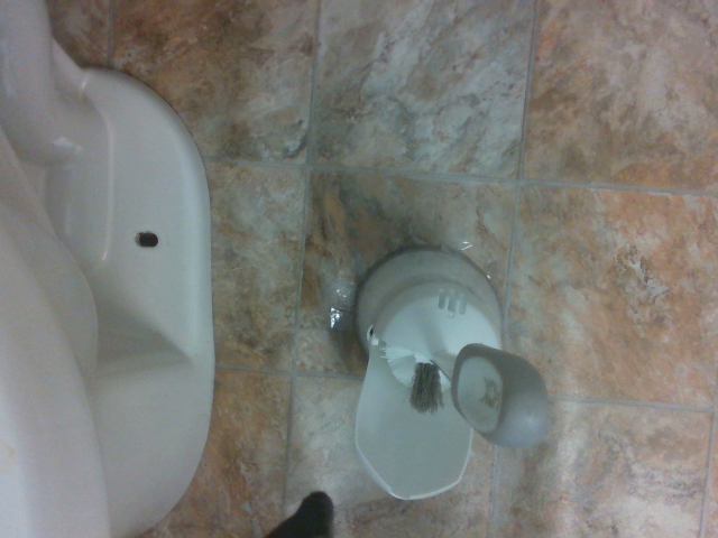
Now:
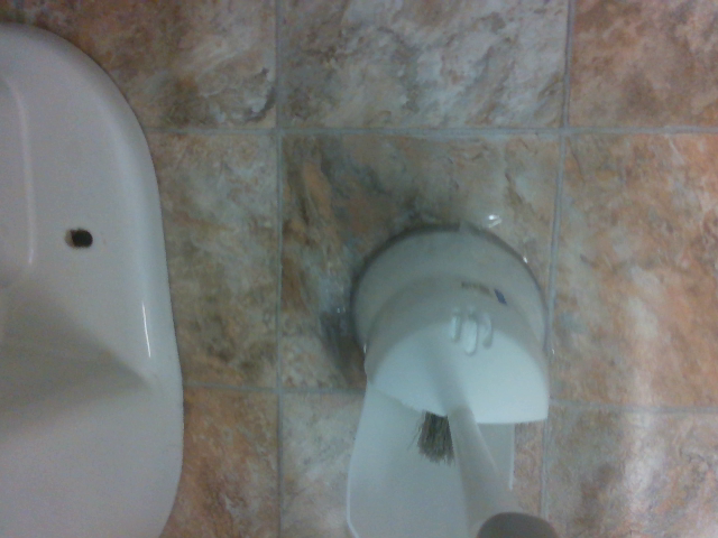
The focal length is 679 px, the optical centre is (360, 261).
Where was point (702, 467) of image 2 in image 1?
[616, 448]
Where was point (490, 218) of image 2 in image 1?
[464, 242]
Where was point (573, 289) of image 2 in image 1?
[523, 300]
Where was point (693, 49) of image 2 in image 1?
[613, 129]
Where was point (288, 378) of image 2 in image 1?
[301, 363]
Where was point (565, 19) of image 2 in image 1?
[523, 102]
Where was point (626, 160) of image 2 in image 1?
[563, 206]
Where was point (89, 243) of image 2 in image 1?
[154, 244]
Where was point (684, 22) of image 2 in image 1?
[607, 110]
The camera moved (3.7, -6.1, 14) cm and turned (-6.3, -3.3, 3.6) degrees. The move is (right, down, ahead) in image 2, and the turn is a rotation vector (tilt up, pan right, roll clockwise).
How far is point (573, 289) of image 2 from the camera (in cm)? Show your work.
Same point in image 1: (523, 300)
Lens distortion: small
Without the rotation = (523, 300) rotated by (6.3, 3.3, -3.6) degrees = (565, 214)
Disparity in y = 214 - 289 = -75 px
Pixels from centre = 214 - 261 = -47 px
Depth = (focal length · move down - pixels from centre · move ahead) / disparity = (679 · (-6.1) - (-47) · 14) / (-75) = (-4141.9 - (-658)) / (-75) = -3483.9 / (-75) = 46.5 cm
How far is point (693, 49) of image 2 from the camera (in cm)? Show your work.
Same point in image 1: (613, 129)
Lens distortion: small
Without the rotation = (613, 129) rotated by (6.3, 3.3, -3.6) degrees = (655, 27)
Disparity in x = 655 - 693 = -38 px
Pixels from centre = 655 - 360 = 295 px
Depth = (focal length · move right - pixels from centre · move ahead) / disparity = (679 · 3.7 - 295 · 14) / (-38) = (2512.3 - 4130) / (-38) = -1617.7 / (-38) = 42.6 cm
